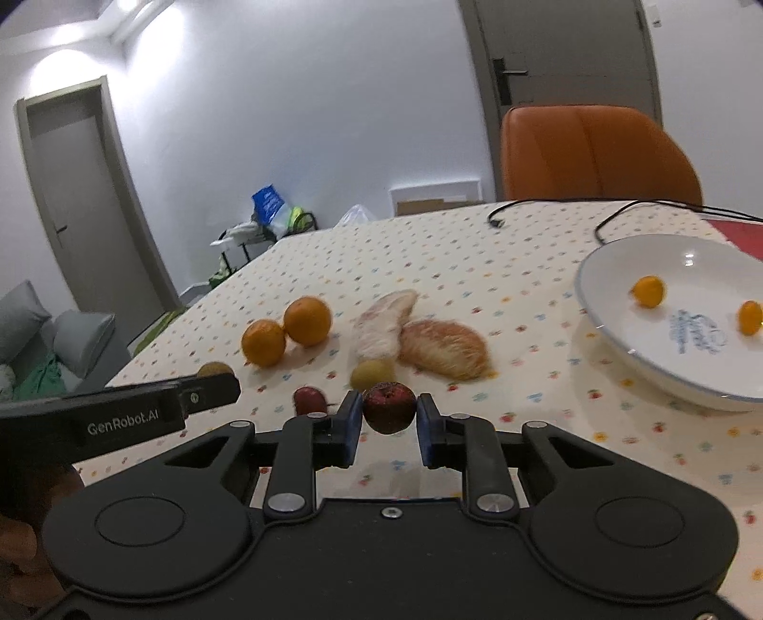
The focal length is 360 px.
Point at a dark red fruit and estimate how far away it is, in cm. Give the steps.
Pixel: (388, 407)
Edge pixels: (389, 382), (389, 434)
Span in pixels = 434 - 382 = 52 px
Actual span ≈ 2.0 cm
Depth = focal length * actual span / span in pixels = 360 * 2.0 / 52 = 13.8 cm
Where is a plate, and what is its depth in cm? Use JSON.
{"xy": [615, 276], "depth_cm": 23.8}
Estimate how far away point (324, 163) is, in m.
1.753
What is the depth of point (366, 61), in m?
1.399
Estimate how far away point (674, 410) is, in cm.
15.0
